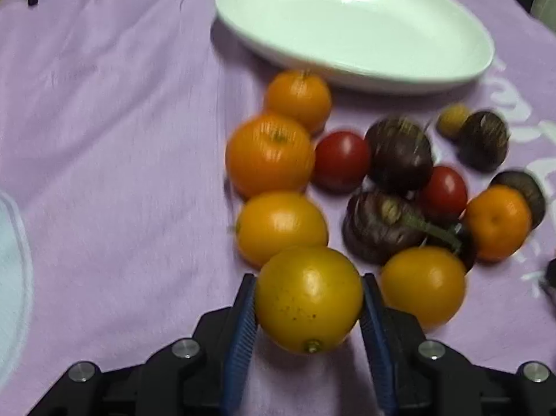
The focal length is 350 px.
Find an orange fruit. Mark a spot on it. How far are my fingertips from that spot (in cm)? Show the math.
Where the fingertips would meet: at (306, 285), depth ≈ 13.1 cm
Orange fruit: at (308, 298), depth ≈ 9.7 cm
Forward = object depth − fingertip depth = 9.7 − 13.1 = -3.4 cm
Right of the fingertips ≈ 0.1 cm
Down from the fingertips ≈ -0.5 cm
Total distance = √(forward² + right² + down²) = √((-3.4)² + 0.1² + (-0.5)²) = 3.4 cm
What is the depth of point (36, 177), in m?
0.17
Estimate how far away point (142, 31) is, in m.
0.27
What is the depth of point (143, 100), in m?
0.22
